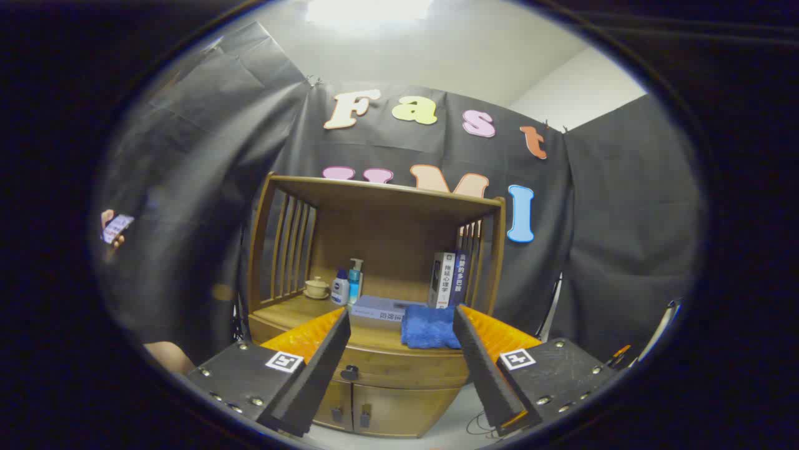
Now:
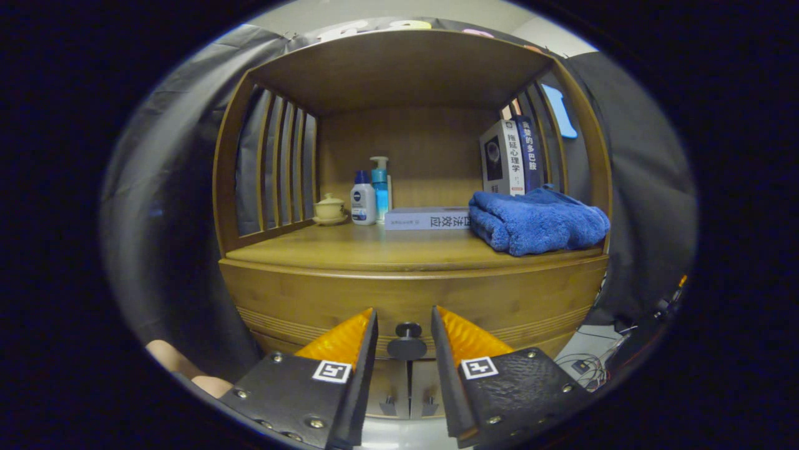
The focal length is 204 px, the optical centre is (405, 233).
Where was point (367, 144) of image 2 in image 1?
[352, 240]
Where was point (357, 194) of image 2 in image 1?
[337, 284]
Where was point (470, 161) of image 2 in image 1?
[426, 268]
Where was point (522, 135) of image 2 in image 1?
[457, 266]
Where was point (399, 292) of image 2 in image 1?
[349, 355]
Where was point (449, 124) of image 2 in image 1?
[415, 235]
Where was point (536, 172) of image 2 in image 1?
[459, 293]
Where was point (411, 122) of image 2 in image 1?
[387, 230]
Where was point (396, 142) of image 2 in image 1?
[373, 244]
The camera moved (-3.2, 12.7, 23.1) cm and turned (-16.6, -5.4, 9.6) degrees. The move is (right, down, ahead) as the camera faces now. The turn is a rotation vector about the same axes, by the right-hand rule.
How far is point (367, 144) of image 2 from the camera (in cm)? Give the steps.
Same point in image 1: (352, 240)
Lens distortion: too large to triangulate
Depth by eye: about 50.4 cm
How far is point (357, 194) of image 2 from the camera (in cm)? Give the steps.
Same point in image 1: (337, 284)
Lens distortion: too large to triangulate
Depth by eye: about 43.8 cm
